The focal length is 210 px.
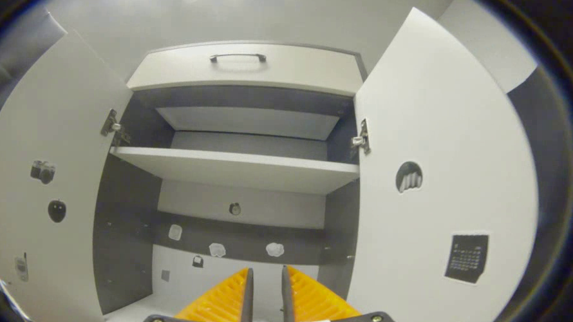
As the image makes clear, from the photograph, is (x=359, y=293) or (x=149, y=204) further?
(x=149, y=204)

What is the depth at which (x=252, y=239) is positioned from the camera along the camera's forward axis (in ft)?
1.59

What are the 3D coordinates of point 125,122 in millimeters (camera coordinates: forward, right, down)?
(323, -324, -100)

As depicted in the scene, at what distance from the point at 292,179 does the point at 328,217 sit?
179 mm

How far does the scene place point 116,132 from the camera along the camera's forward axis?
11.62 inches

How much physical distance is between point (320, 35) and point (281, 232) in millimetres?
1500

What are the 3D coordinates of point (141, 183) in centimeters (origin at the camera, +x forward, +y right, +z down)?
(41.6, -35.4, 5.4)

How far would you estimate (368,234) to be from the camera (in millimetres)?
246

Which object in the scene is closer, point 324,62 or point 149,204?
point 324,62

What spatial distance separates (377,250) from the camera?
21.2 centimetres

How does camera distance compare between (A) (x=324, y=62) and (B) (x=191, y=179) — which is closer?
(A) (x=324, y=62)

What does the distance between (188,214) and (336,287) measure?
1.382 feet

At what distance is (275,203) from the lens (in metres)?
0.53

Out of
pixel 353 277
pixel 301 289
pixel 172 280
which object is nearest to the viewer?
pixel 301 289

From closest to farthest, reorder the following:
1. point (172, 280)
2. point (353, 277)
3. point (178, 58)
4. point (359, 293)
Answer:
point (359, 293) < point (353, 277) < point (178, 58) < point (172, 280)

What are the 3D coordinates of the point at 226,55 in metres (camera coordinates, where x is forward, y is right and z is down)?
(0.347, -0.109, -0.238)

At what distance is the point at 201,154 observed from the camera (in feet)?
1.02

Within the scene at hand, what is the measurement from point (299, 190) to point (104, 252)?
0.47 meters

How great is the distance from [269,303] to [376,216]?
418 millimetres

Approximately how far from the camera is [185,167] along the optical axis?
36.8 centimetres

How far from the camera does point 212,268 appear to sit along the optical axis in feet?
1.46

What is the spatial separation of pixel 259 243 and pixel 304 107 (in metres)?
0.38

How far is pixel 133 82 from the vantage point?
322mm
